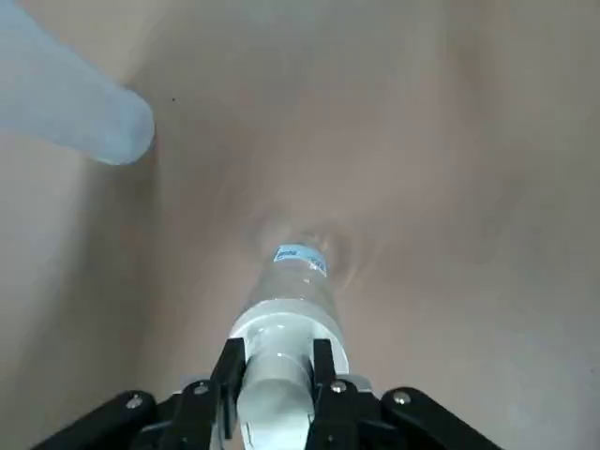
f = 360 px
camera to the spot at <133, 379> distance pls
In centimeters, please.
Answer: 42.5 centimeters or so.
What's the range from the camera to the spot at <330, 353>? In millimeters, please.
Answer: Depth: 134 millimeters.
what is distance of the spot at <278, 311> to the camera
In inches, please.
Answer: About 6.5 inches.
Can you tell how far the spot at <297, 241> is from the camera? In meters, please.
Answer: It's 0.416 meters away.
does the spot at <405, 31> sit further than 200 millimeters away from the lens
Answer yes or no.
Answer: Yes
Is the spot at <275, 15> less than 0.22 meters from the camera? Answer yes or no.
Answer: No
